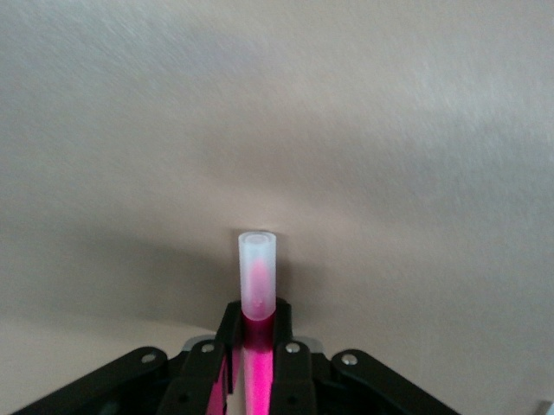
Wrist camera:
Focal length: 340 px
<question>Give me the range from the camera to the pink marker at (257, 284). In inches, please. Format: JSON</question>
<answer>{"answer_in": 5.6}</answer>
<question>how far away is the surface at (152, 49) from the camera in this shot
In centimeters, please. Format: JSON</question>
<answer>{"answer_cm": 12.3}</answer>
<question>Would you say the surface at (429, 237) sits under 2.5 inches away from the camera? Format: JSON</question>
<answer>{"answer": false}</answer>
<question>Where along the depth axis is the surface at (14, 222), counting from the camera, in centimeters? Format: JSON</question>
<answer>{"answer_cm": 14.8}</answer>
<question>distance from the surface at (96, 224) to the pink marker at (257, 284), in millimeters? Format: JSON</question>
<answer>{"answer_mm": 76}</answer>
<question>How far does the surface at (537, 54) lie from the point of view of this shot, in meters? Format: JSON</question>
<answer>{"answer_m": 0.119}</answer>
